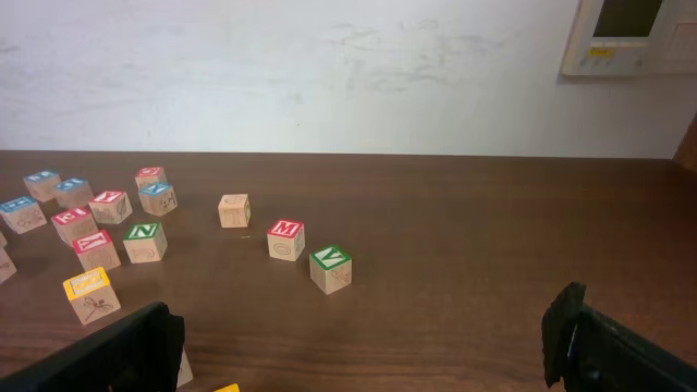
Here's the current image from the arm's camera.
closer one (point [447, 372], point [380, 156]) = Point [447, 372]
farther-by point [371, 63] vs point [489, 316] = 23.8 centimeters
nearest to cam (point [278, 311]|point [440, 40]) = Point [278, 311]
point [638, 145] camera range = 60.2 centimeters
point [371, 63] to point [380, 156] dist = 15.3 centimeters
point [278, 311] / point [638, 145] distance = 66.1 centimeters
